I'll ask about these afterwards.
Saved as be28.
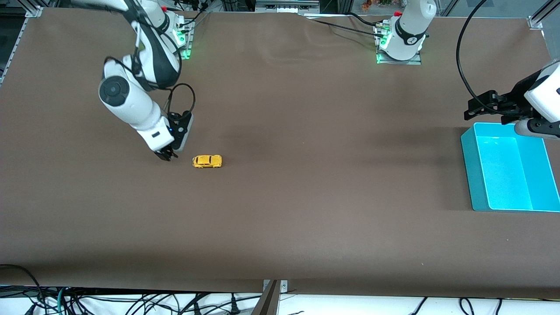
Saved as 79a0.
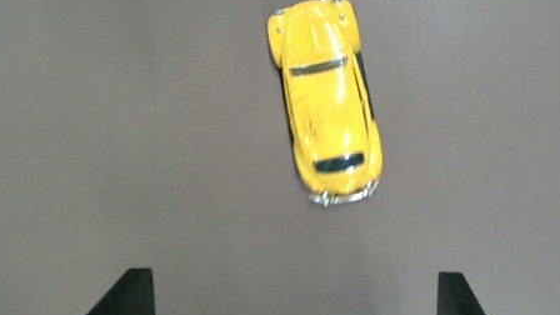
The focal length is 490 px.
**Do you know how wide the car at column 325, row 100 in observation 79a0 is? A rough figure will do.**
approx. 4 centimeters

